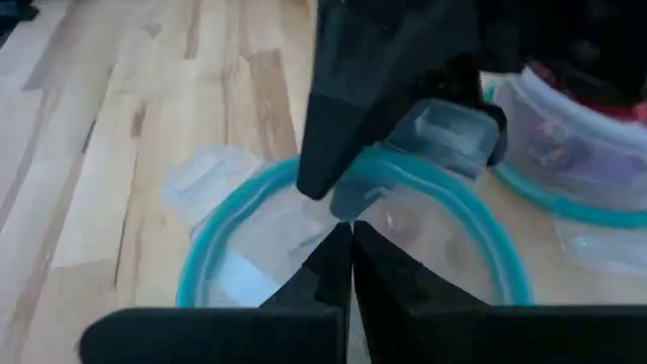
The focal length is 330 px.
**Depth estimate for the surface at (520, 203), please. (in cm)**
23.7 centimeters

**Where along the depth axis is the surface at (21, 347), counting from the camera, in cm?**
19.2 centimeters

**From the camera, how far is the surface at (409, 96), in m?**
0.120 meters

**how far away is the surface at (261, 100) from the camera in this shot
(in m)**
0.311 meters

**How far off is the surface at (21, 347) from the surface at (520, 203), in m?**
0.333 meters

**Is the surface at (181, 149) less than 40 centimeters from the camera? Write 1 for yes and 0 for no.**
1

